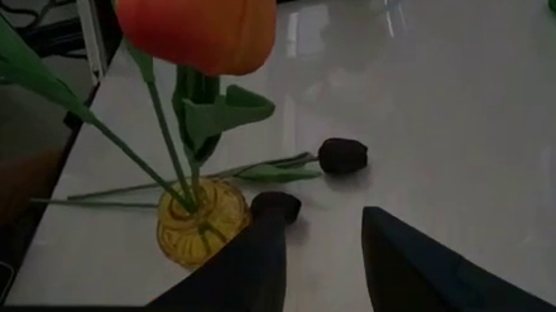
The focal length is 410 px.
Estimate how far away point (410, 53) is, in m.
0.479
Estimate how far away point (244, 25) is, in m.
0.084
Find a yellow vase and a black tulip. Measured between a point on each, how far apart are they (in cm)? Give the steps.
Yellow vase: at (196, 233), depth ≈ 28.5 cm
Black tulip: at (341, 152), depth ≈ 37.7 cm
Offset in the image plane ≈ 12.6 cm
Depth offset = 37.7 − 28.5 = 9.2 cm
Total distance = √(offset in the image plane² + depth offset²) = √(12.6² + 9.2²) = 15.6 cm
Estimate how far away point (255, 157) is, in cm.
43.6
